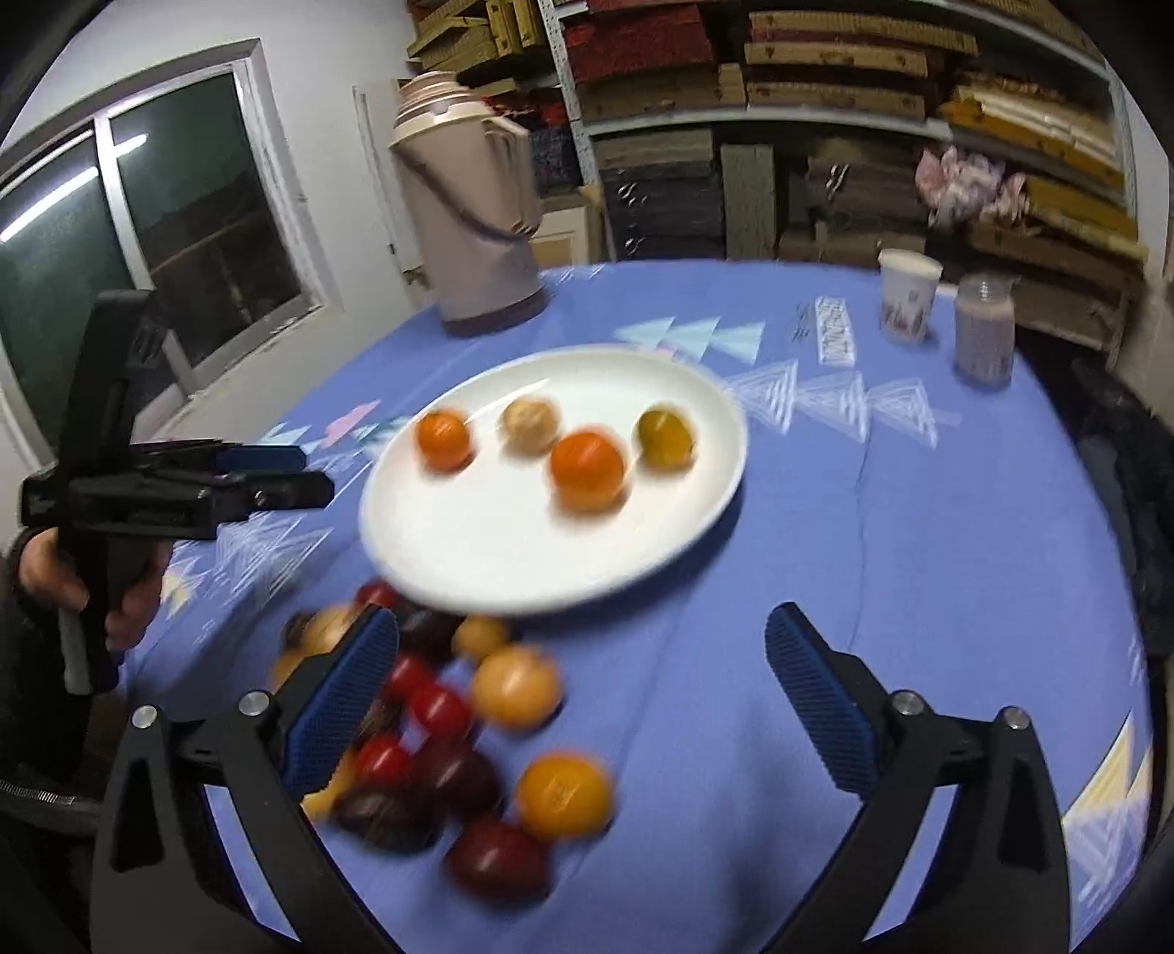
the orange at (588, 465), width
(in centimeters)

I'd say 4.3 cm.

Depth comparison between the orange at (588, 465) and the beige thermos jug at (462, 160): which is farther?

The beige thermos jug, I'd say.

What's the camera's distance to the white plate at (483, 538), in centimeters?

The depth is 27.4 cm.

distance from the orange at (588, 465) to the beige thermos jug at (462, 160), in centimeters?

Looks like 44.6 cm.

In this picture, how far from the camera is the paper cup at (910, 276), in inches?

Estimated at 12.4 in.

